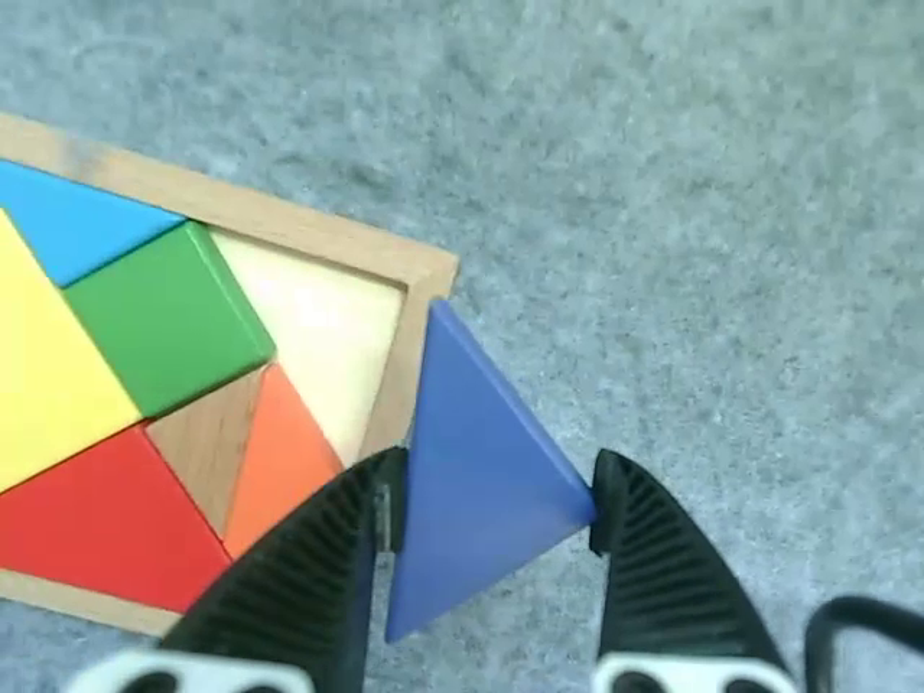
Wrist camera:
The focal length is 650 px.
Would a 2 cm slot accommodate the green square near <166, 311> widthwise? Reply YES or NO.
Answer:
NO
Camera-to-orange triangle near <283, 455> range in cm?
Answer:
16.1 cm
Which one is less deep in the scene, the blue triangle near <469, 432> or the tray near <289, 231>?
Answer:
The blue triangle
